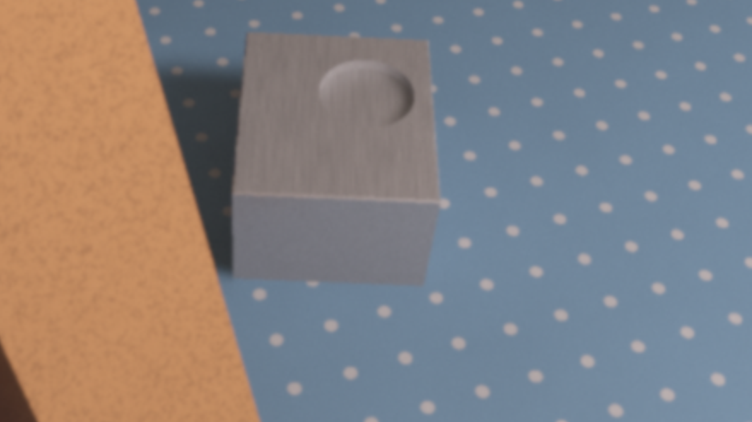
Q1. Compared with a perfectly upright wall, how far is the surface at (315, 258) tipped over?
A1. 0°

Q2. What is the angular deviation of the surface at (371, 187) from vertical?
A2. 90°

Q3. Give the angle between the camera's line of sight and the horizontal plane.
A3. 50°

